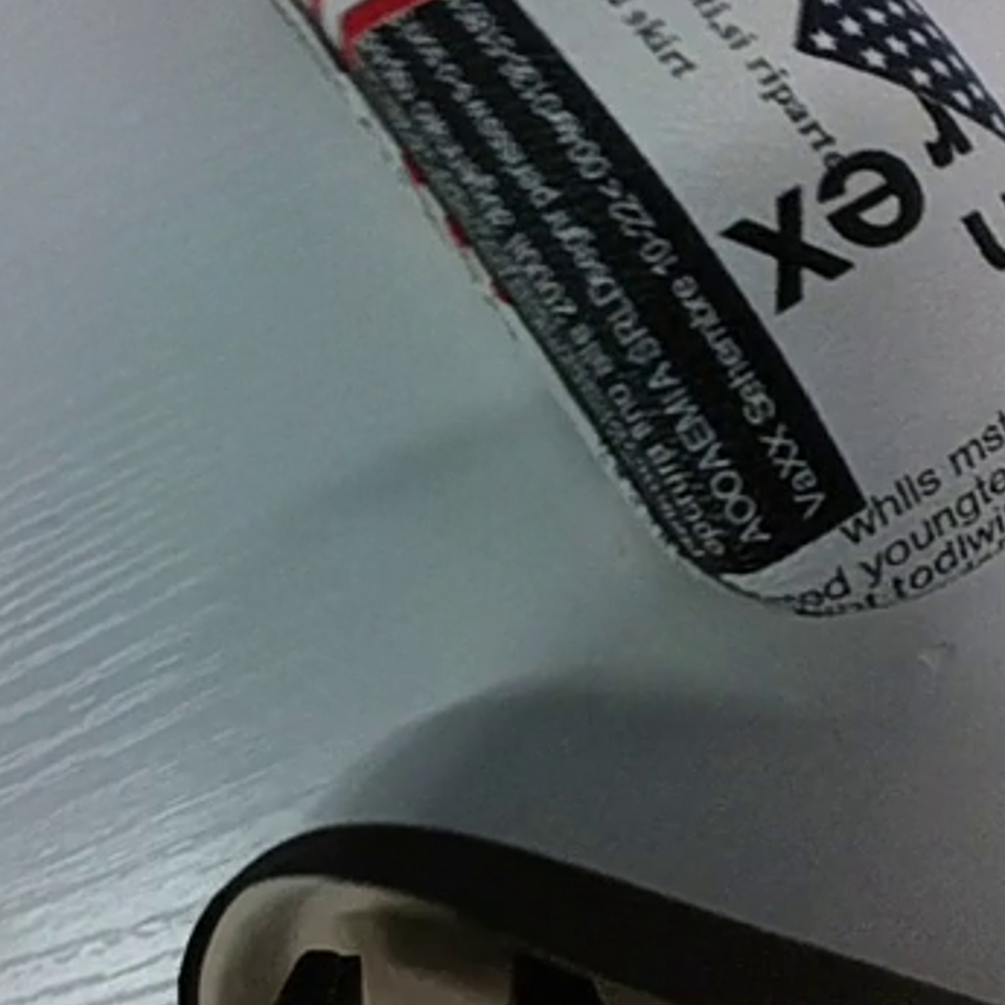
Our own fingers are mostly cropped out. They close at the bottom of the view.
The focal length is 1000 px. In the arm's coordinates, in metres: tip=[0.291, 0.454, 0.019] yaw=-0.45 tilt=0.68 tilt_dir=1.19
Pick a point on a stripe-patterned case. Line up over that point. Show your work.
Stripe-patterned case: pixel (671, 161)
Where the gripper would land: (409, 984)
Gap right in the image ≈ 0.029 m
Gap up in the image ≈ 0.081 m
Image right, in the arm's axes = (cos(yaw), sin(yaw)) = (cos(-0.45), sin(-0.45)) = (0.900, -0.435)
Image up, in the arm's axes = (-sin(yaw), cos(yaw)) = (0.435, 0.900)
Move = gap right × image right + gap up × image up = 0.029 × (0.900, -0.435) + 0.081 × (0.435, 0.900) = (0.061, 0.060) m
New position = tip + move = (0.291, 0.454) + (0.061, 0.060) = (0.352, 0.514) m
Length of the move = √(0.061² + 0.060²) = 0.086 m
Lined up already (within 0.02 m)? 0.086 ≥ 0.02, so no
